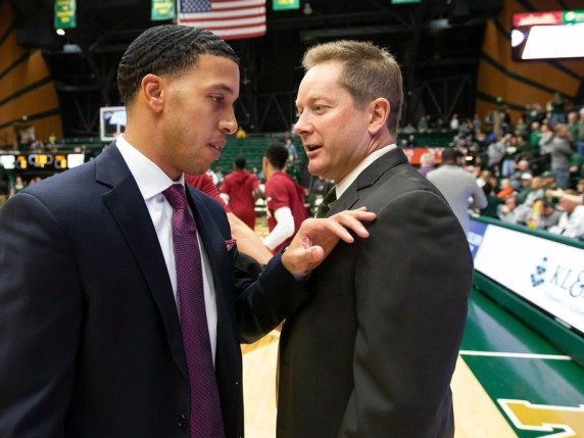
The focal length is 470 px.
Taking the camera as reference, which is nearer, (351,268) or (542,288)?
(351,268)

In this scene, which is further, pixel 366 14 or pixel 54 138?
pixel 54 138

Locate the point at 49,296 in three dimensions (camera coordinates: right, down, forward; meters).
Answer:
(-0.46, 0.15, 0.93)

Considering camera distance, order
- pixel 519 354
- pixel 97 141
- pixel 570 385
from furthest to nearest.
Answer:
pixel 97 141
pixel 519 354
pixel 570 385

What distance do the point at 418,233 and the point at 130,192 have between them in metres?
0.64

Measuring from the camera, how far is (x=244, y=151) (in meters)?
22.3

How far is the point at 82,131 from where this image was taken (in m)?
28.2

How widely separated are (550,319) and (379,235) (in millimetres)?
3983

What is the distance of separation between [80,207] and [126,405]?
425 millimetres

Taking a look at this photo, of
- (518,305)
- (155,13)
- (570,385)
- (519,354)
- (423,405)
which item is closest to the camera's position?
(423,405)

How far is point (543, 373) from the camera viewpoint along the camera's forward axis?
358cm

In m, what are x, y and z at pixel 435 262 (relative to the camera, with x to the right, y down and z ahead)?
(0.29, 0.09, 0.95)

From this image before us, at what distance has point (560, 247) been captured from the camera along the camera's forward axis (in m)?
4.22

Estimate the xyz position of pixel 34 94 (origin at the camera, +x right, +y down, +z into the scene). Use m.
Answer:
(-12.86, -6.24, 24.62)

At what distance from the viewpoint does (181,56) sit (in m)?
1.11

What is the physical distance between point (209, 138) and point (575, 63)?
65.4ft

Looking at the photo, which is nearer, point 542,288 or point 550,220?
point 542,288

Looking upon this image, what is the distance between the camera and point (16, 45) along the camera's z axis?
2269 cm

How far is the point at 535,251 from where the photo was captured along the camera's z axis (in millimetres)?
4783

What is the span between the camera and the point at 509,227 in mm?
5577

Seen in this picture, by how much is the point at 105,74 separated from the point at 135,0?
7.51m

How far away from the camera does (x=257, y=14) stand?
31.3 ft

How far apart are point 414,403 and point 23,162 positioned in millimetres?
20604
